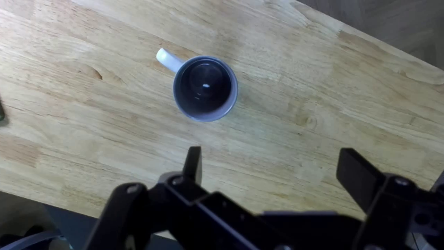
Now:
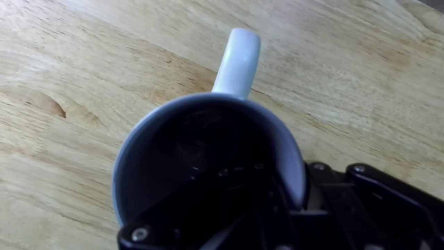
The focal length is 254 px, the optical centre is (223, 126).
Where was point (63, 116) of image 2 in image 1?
[101, 78]
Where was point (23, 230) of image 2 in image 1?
[81, 147]
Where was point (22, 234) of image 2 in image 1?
[81, 150]
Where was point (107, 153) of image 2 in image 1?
[128, 100]
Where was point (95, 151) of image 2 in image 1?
[120, 98]
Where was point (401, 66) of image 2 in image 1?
[295, 42]
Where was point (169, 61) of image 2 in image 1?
[160, 44]
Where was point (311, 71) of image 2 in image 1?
[243, 47]
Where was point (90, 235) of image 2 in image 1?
[121, 148]
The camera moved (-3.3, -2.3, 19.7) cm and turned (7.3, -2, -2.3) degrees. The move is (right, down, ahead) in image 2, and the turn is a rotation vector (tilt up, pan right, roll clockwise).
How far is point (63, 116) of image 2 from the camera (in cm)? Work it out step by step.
Match in image 1: (101, 78)
Lens distortion: small
Corrected for the turn = (101, 78) rotated by (-7.3, 2, 2.3) degrees = (115, 107)
Parallax in x = 115 - 63 = 52 px
Pixels from centre = 115 - 223 = -108 px
Depth = (focal length * move right - pixels from centre * move ahead) / parallax = (254 * (-3.3) - (-108) * 19.7) / 52 = (-838.2 - (-2127.6)) / 52 = 1289.4 / 52 = 24.8 cm
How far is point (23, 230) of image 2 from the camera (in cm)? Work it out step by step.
Match in image 1: (81, 147)
Lens distortion: small
Corrected for the turn = (81, 147) rotated by (-7.3, 2, 2.3) degrees = (89, 174)
Parallax in x = 89 - 23 = 66 px
Pixels from centre = 89 - 223 = -134 px
Depth = (focal length * move right - pixels from centre * move ahead) / parallax = (254 * (-3.3) - (-134) * 19.7) / 66 = (-838.2 - (-2639.8)) / 66 = 1801.6 / 66 = 27.3 cm
